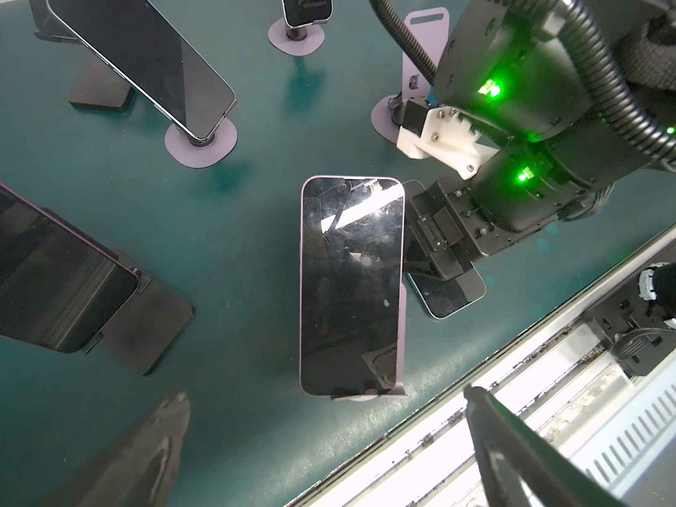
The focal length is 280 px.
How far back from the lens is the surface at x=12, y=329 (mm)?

176

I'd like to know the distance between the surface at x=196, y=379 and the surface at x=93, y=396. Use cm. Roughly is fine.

9

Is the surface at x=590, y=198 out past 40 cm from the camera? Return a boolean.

false

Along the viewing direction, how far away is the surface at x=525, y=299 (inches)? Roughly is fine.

13

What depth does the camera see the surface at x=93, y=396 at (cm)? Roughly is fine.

24

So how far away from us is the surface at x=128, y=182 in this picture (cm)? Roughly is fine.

31

